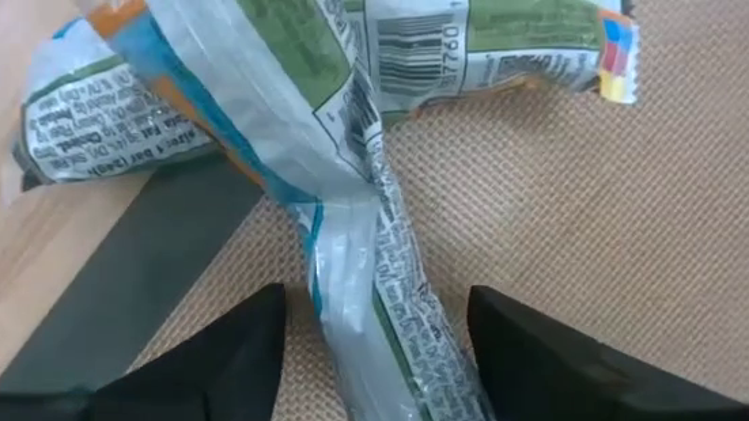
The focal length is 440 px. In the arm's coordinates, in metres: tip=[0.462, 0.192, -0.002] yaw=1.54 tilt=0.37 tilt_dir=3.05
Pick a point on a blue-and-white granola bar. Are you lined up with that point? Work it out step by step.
Blue-and-white granola bar: pixel (370, 291)
Going straight down, the gripper lands at: (377, 314)
Gap right in the image ≈ -0.005 m
Gap up in the image ≈ 0.008 m
Image right, in the arm's axes = (cos(yaw), sin(yaw)) = (cos(1.54), sin(1.54)) = (0.031, 1.000)
Image up, in the arm's axes = (-sin(yaw), cos(yaw)) = (-1.000, 0.031)
Move = gap right * image right + gap up * image up = -0.005 * (0.031, 1.000) + 0.008 * (-1.000, 0.031) = (-0.008, -0.005) m
New position = tip + move = (0.462, 0.192) + (-0.008, -0.005) = (0.454, 0.187) m
Distance to move = sqrt((-0.008)^2 + (-0.005)^2) = 0.009 m
Lined up (within 0.02 m)? 0.009 < 0.02, so yes
